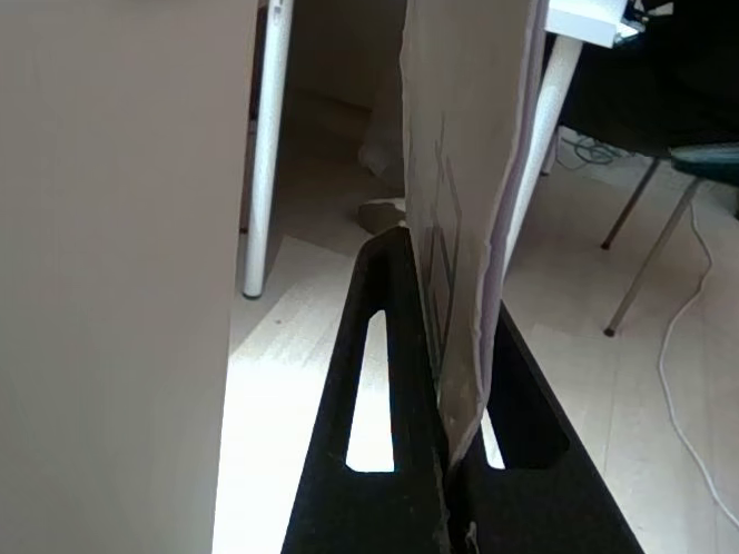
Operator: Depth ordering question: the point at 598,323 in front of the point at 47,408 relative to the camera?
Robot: No.
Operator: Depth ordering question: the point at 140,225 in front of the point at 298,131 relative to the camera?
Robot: Yes.
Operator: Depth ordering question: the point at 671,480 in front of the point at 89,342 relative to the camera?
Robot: No.
